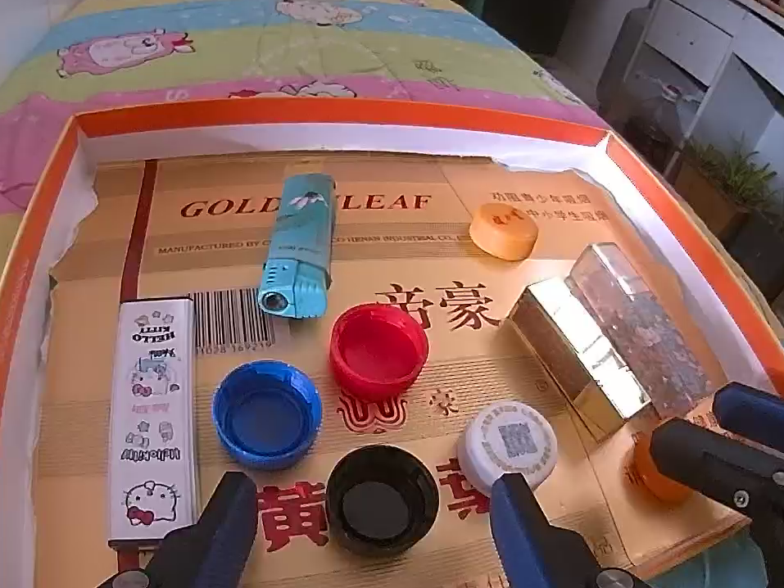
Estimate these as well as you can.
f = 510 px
Relative to the camera, the white cap seen at (510, 444) sits at a depth of 14.3 centimetres.
Relative to the camera, the blue cap seen at (266, 415) sits at a depth of 14.2 centimetres.
Relative to the camera, the black cap seen at (383, 499) sits at a depth of 13.5 centimetres.
Relative to the camera, the shallow orange-rimmed box sits at a depth of 12.0 centimetres.
